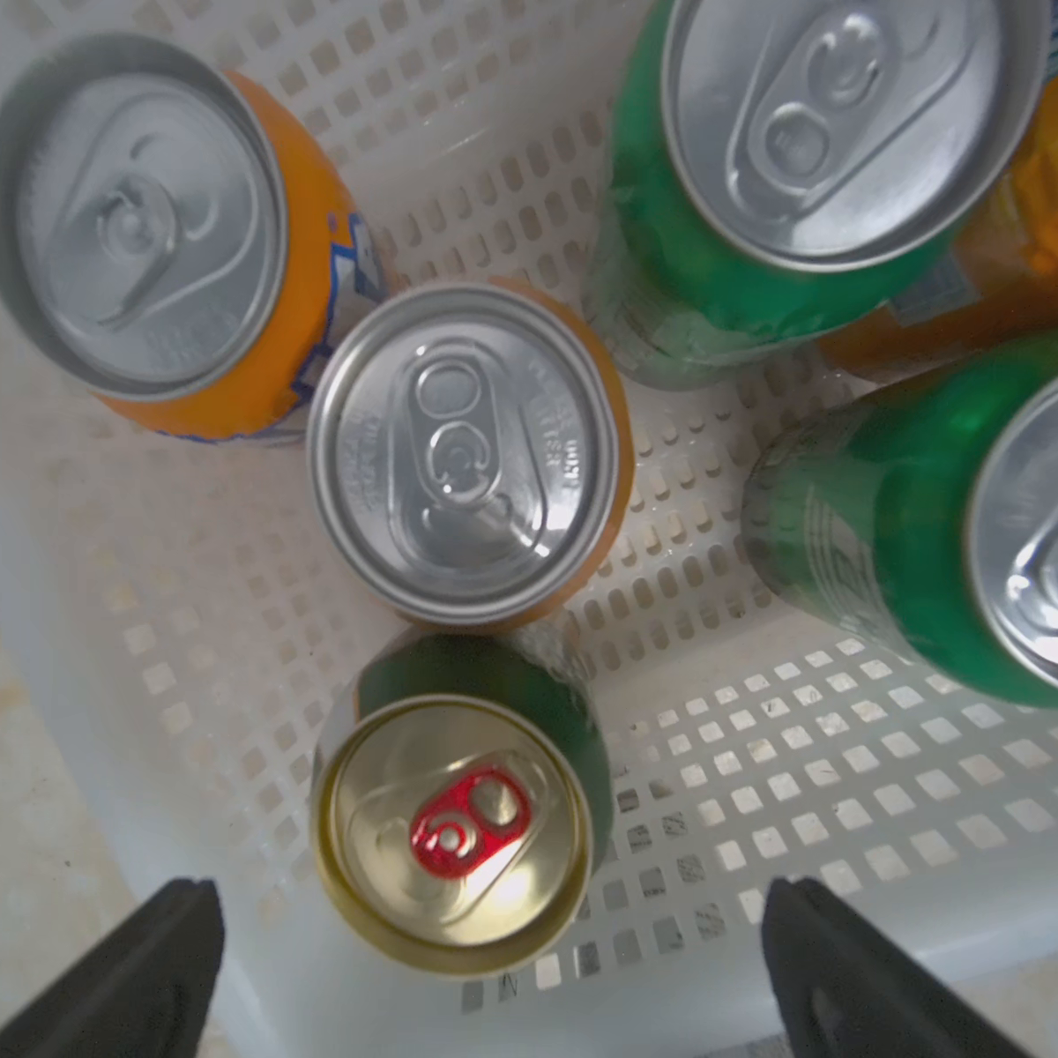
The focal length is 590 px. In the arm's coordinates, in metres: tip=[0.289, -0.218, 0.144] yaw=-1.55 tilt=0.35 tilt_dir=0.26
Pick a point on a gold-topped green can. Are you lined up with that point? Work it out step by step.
Gold-topped green can: at (449, 833)
Where the gripper would land: (476, 827)
Gap right in the picture ≈ -0.005 m
Gap up in the picture ≈ -0.001 m
Picture right, in the arm's axes = (cos(yaw), sin(yaw)) = (cos(-1.55), sin(-1.55)) = (0.021, -1.000)
Picture up, in the arm's axes = (-sin(yaw), cos(yaw)) = (1.000, 0.021)
Move = gap right · picture right + gap up · picture up = -0.005 · (0.021, -1.000) + (-0.001) · (1.000, 0.021) = (-0.001, 0.005) m
New position = tip + move = (0.289, -0.218) + (-0.001, 0.005) = (0.288, -0.213) m
Length of the move = √((-0.001)² + 0.005²) = 0.005 m
Lined up (within 0.02 m)? 0.005 < 0.02, so yes
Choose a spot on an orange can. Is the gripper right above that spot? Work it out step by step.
Orange can: at (470, 450)
Where the gripper would land: (476, 827)
Gap right in the picture ≈ -0.001 m
Gap up in the picture ≈ 0.065 m
Picture right, in the arm's axes = (cos(yaw), sin(yaw)) = (cos(-1.55), sin(-1.55)) = (0.021, -1.000)
Picture up, in the arm's axes = (-sin(yaw), cos(yaw)) = (1.000, 0.021)
Move = gap right · picture right + gap up · picture up = -0.001 · (0.021, -1.000) + 0.065 · (1.000, 0.021) = (0.065, 0.002) m
New position = tip + move = (0.289, -0.218) + (0.065, 0.002) = (0.354, -0.216) m
Length of the move = √(0.065² + 0.002²) = 0.065 m
Lined up (within 0.02 m)? 0.065 ≥ 0.02, so no
